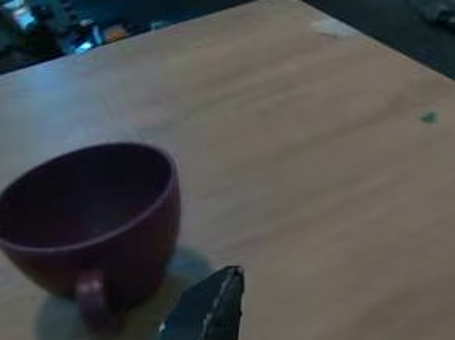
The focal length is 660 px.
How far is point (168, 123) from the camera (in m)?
0.528
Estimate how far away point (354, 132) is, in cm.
47.6
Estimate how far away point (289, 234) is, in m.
0.382
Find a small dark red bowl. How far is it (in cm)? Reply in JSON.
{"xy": [100, 255], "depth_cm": 29.8}
